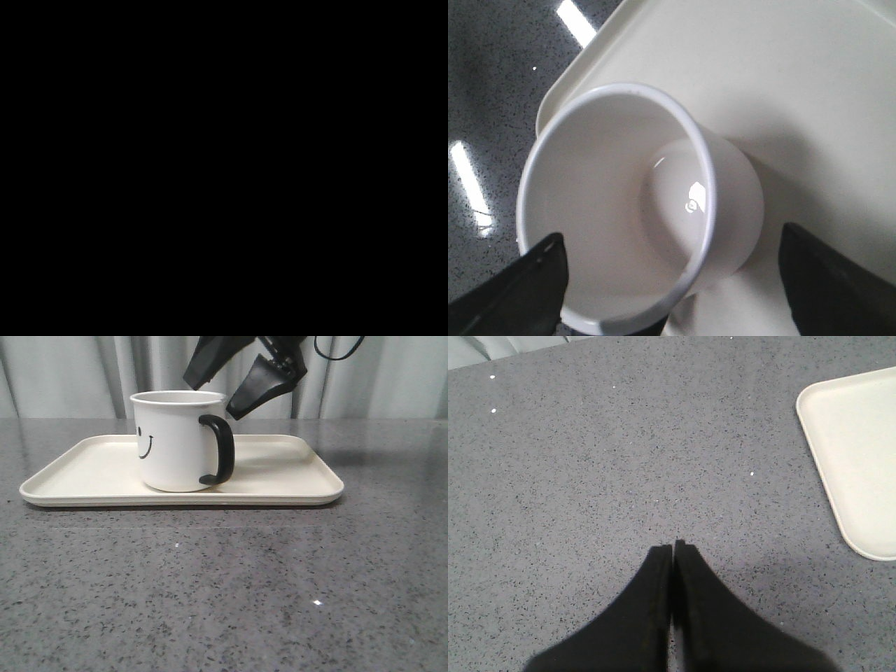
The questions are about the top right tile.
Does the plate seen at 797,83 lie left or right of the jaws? Going by the photo, right.
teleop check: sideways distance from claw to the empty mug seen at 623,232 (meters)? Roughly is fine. It comes to 0.03 meters left.
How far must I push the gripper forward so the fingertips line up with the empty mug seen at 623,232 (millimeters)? The empty mug seen at 623,232 is 76 millimeters ahead.
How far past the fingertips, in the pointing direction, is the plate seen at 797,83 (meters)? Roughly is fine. Around 0.10 meters forward.
